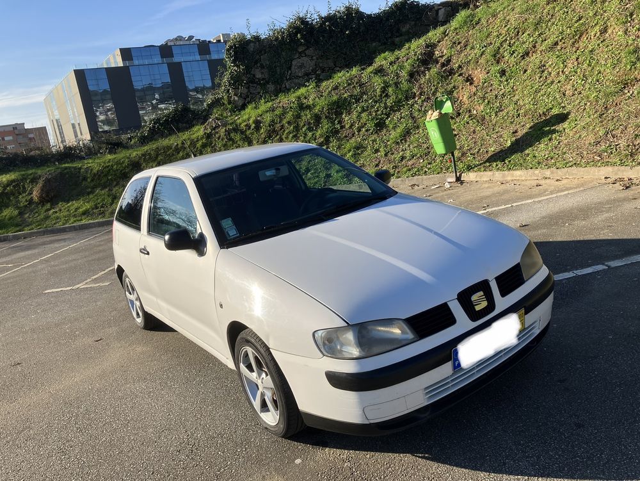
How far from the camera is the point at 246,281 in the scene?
117 inches

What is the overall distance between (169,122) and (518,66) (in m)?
13.1

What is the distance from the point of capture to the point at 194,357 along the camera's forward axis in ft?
14.6

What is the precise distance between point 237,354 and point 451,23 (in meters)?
15.1

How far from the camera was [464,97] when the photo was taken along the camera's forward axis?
13219 millimetres

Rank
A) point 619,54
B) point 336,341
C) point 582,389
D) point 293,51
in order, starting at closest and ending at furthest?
1. point 336,341
2. point 582,389
3. point 619,54
4. point 293,51

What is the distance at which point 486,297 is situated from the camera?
2.68 metres

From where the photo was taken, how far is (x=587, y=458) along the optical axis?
245 centimetres

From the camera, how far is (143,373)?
4.34m

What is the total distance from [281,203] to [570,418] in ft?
7.43

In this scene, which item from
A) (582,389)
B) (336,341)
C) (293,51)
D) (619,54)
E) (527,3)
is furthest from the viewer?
(293,51)

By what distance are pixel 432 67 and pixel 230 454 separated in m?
13.7

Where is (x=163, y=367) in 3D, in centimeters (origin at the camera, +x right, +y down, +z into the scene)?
(-135, 109, 438)

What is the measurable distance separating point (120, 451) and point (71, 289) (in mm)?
5147

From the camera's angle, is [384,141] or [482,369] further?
[384,141]

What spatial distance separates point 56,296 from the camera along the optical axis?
293 inches

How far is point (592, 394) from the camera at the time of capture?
9.61 feet

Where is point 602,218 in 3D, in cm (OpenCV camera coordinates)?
(350, -28, 630)

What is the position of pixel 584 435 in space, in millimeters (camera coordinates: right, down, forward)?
(1355, 1002, 2609)

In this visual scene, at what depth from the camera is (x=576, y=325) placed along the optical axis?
3.76 meters

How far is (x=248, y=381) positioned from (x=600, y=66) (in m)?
10.5

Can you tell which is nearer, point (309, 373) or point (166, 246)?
point (309, 373)

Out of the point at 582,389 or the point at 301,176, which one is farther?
the point at 301,176
